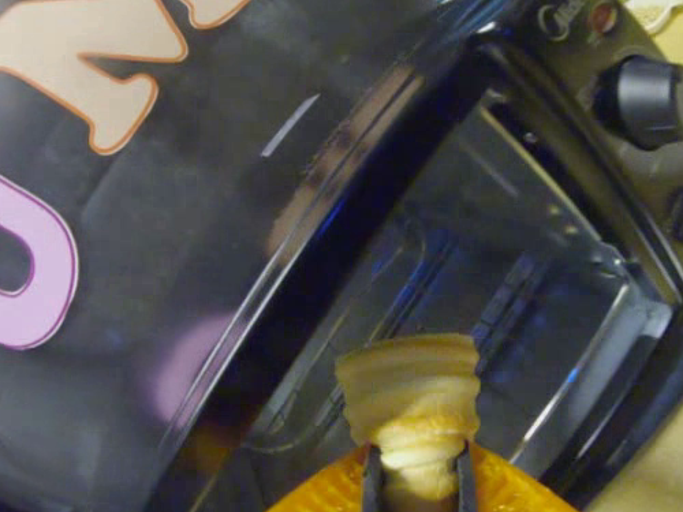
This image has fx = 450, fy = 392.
(1) Can you tell me which is farther away, the spot at (372, 183) or the spot at (512, 175)?
Solution: The more distant is the spot at (512, 175).
(2) Depth to the spot at (313, 70), please. Measure in cm.
Solution: About 58.5 cm.
(3) depth from camera for the spot at (682, 452)
Measure in cm.
Solution: Approximately 14.6 cm.
